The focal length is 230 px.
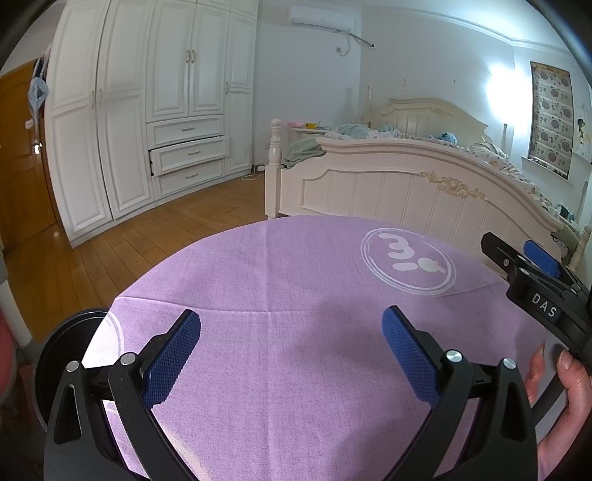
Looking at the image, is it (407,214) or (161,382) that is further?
(407,214)

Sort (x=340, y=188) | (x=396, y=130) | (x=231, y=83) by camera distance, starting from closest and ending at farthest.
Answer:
(x=340, y=188) → (x=231, y=83) → (x=396, y=130)

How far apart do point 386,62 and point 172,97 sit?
2596 mm

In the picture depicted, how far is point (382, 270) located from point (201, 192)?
2.099 meters

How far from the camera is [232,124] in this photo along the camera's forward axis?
218.2cm

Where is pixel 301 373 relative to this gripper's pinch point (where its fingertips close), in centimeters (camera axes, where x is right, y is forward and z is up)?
(0.8, 3.2, -6.6)

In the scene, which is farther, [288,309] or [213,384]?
[288,309]

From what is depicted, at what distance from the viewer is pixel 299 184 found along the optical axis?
47.95 inches

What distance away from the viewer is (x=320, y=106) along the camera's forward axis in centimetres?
250.1

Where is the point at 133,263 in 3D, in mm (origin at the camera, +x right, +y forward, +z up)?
(-916, 1093, -98)

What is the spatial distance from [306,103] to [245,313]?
292.1 centimetres

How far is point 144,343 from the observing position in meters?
0.161

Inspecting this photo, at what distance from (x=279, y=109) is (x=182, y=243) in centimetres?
206.2

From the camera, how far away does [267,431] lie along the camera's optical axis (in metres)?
0.117

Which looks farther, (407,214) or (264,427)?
(407,214)

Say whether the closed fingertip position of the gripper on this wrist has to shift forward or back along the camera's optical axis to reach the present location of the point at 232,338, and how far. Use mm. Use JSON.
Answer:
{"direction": "forward", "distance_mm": 56}

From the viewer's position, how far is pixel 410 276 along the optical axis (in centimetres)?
27.3

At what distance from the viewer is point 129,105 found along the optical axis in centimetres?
116.7

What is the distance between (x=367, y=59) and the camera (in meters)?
2.161

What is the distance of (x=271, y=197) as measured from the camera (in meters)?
1.321

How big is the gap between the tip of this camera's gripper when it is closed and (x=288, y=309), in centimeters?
9.6

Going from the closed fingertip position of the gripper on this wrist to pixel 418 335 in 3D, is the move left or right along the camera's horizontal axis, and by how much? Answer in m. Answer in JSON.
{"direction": "right", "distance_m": 0.054}

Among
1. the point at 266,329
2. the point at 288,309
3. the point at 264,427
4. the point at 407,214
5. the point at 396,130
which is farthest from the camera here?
the point at 396,130

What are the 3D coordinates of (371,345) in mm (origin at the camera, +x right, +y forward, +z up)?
(74, 187, -90)

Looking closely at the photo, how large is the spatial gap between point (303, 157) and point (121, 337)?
114.7 centimetres

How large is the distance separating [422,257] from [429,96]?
293.8 centimetres

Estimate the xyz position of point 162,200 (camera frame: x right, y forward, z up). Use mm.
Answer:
(-1164, 1805, 420)
